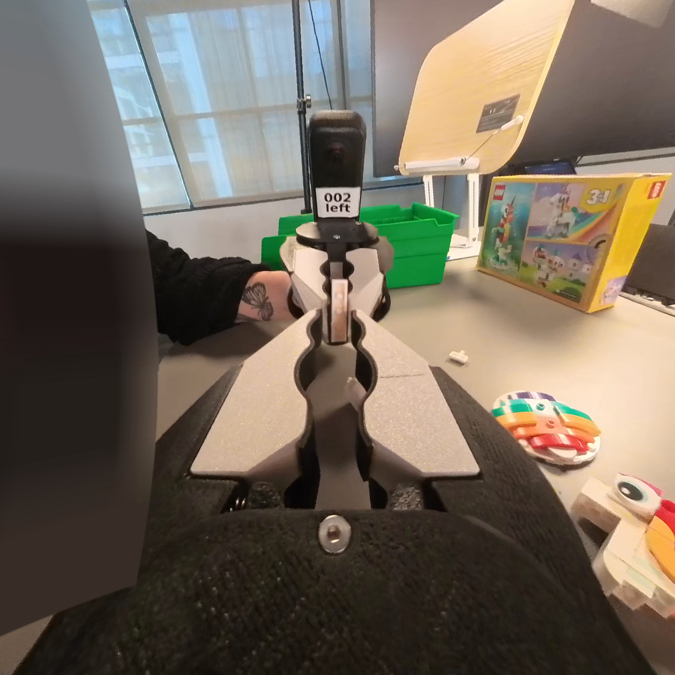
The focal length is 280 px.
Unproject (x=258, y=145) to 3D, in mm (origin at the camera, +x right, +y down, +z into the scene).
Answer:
(-699, -1704, 2507)

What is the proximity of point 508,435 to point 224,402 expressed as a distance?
0.254 ft

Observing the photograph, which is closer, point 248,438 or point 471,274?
point 248,438

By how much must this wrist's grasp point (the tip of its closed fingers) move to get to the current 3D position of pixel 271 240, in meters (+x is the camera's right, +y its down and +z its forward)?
(-0.092, -0.121, 0.242)

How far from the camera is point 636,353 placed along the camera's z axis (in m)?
0.265

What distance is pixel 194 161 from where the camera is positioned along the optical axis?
8.265ft

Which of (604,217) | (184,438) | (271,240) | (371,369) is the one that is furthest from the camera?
(271,240)

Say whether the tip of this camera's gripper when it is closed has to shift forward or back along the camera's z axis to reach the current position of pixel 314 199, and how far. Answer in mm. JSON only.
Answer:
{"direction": "forward", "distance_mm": 103}

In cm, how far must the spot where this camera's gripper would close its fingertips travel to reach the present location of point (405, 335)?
19.7

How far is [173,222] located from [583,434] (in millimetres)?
3244

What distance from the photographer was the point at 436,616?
0.041m

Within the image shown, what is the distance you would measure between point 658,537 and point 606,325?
10.40 inches

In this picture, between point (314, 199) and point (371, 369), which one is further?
point (314, 199)

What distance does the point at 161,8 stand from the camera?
204.9cm

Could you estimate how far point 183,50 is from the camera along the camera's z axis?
216.8 centimetres

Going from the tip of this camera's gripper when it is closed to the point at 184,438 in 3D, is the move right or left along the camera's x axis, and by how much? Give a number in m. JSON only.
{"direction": "left", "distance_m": 0.038}

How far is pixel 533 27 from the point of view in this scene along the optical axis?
39.8 cm

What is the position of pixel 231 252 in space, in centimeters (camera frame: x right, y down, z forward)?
(-107.0, -86.3, 286.7)

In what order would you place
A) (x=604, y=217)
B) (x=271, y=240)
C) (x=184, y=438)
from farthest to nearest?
(x=271, y=240), (x=604, y=217), (x=184, y=438)

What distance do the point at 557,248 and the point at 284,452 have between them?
1.392ft

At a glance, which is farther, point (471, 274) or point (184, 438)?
point (471, 274)

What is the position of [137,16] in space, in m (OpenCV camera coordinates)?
(-1.449, -2.329, 2.056)

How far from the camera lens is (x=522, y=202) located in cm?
38.5

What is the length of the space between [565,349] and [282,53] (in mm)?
3058

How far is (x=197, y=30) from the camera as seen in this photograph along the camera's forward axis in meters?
2.125

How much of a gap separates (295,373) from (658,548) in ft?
0.563

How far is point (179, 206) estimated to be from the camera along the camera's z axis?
2.672m
